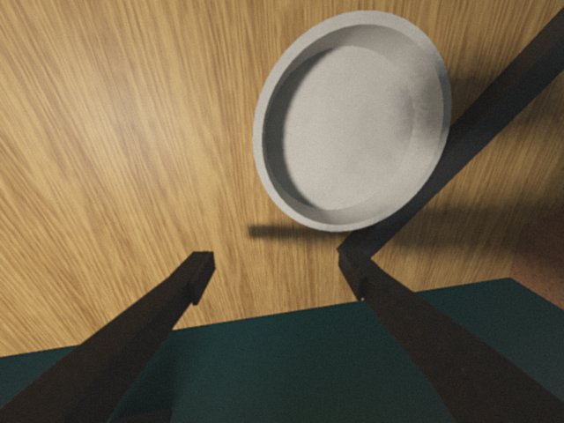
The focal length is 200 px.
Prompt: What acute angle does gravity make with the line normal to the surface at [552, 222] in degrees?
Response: 90 degrees

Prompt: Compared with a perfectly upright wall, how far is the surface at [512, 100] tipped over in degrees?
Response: 90 degrees

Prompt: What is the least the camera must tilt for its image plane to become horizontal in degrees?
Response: 25 degrees

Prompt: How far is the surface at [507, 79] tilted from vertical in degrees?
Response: 0 degrees

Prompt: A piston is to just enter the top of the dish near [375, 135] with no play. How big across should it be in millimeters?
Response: 104mm

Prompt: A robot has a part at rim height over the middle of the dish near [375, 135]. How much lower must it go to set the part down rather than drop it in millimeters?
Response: 20mm

